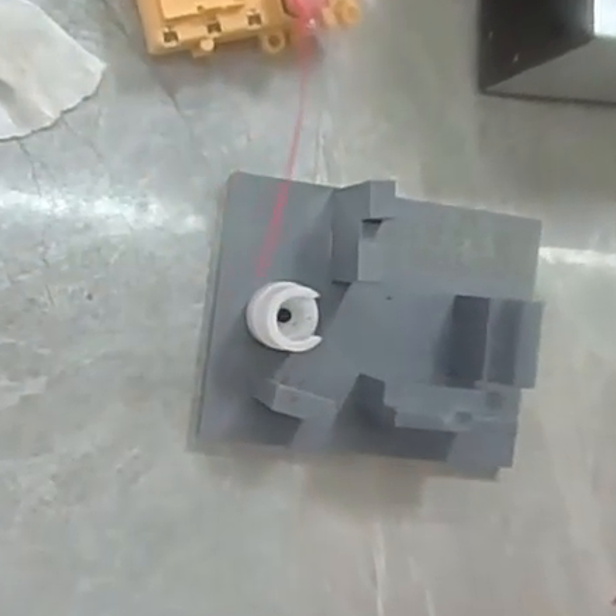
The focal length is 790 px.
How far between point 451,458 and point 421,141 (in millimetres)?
139

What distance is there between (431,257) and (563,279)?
70 millimetres

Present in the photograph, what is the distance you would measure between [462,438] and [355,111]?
148 millimetres

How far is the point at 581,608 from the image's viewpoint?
380 mm

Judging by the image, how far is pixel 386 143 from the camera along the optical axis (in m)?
0.346

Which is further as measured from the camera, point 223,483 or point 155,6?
point 223,483

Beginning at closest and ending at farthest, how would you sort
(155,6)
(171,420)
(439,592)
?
1. (155,6)
2. (171,420)
3. (439,592)

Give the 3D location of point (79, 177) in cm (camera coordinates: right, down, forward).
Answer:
(-9.2, -5.2, 30.6)

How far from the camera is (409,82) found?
1.142ft

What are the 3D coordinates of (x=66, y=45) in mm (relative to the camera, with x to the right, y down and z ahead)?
(-96, -104, 299)

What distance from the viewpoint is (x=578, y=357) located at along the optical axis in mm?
375

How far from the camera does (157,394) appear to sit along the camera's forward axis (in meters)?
0.318

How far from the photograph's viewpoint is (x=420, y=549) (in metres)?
0.357

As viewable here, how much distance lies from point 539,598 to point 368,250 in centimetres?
18.7

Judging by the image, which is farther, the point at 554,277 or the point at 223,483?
the point at 554,277

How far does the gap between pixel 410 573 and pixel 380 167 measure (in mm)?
177

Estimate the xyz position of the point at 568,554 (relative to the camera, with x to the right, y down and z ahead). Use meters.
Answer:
(0.115, 0.110, 0.376)

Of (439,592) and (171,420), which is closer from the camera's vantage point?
(171,420)

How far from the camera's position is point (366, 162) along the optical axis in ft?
1.129

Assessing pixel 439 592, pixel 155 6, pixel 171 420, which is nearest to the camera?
pixel 155 6

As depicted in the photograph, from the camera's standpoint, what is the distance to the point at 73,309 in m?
0.308

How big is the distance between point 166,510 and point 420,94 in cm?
20.8

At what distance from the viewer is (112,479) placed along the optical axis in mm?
314
